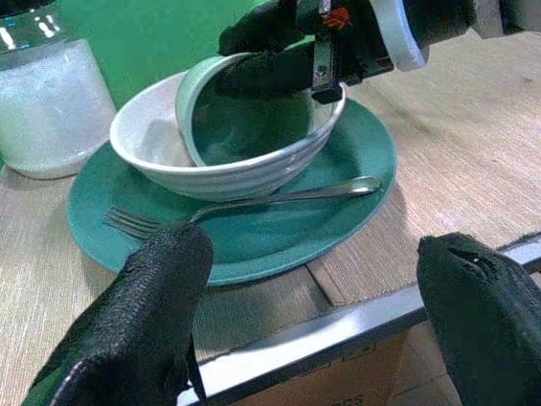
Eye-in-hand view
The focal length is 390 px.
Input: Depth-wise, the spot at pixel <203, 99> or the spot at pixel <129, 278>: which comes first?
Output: The spot at pixel <129, 278>.
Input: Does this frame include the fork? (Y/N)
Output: Y.
